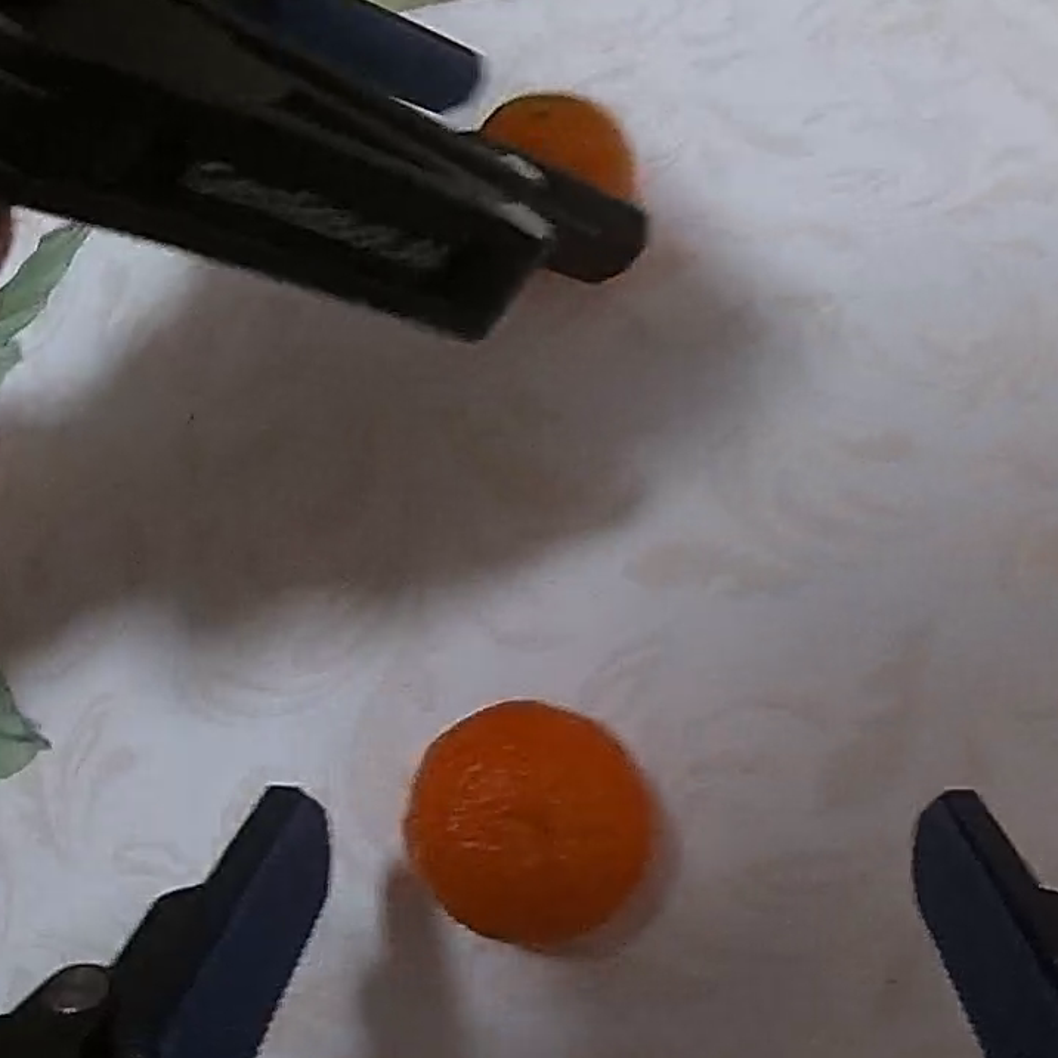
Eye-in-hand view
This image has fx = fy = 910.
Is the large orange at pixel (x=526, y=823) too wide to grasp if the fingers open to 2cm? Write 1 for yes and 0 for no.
1
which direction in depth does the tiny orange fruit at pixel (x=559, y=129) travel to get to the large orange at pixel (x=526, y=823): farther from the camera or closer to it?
Closer.
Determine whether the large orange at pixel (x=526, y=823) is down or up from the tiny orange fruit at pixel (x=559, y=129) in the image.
Down.
